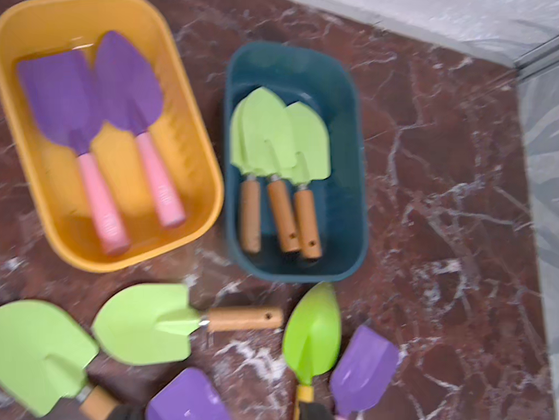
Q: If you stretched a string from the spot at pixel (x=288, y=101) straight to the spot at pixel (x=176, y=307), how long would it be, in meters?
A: 0.282 meters.
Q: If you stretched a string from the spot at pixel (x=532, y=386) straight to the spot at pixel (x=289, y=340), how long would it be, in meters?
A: 0.400 meters.
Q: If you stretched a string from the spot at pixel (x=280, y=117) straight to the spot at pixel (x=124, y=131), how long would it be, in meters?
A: 0.193 meters.
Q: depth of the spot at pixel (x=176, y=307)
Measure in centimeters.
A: 37.6 centimeters.
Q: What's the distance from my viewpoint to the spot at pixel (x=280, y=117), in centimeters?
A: 47.0 centimeters.
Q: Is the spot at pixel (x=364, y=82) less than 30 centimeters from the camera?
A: No.
